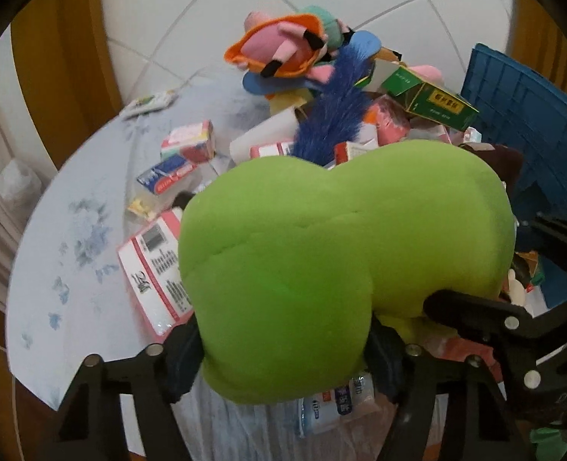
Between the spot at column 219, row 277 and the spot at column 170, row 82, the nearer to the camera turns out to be the spot at column 219, row 277.
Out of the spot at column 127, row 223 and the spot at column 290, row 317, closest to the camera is the spot at column 290, row 317.
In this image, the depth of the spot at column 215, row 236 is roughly eight centimetres.
